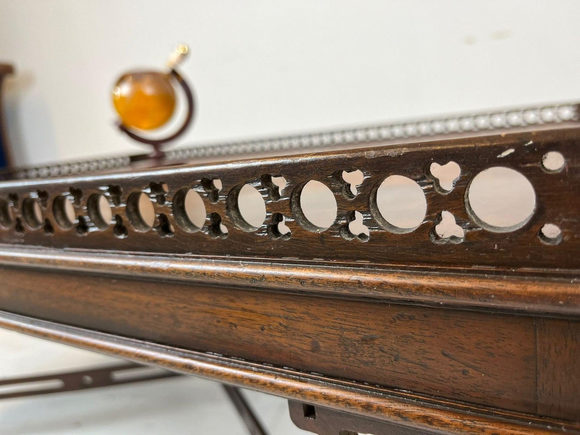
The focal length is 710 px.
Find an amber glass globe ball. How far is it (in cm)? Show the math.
Position in the image: (144, 100)
Edge pixels: (112, 98), (175, 101)
Size in pixels = √((175 - 112)² + (101 - 98)²) = 63 px
Physical size ≈ 8.0 cm
Depth = focal length · physical size / size in pixels = 710 · 8.0 / 63 = 90.2 cm
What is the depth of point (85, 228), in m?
0.59
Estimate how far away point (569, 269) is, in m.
0.42
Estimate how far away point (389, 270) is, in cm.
46.1
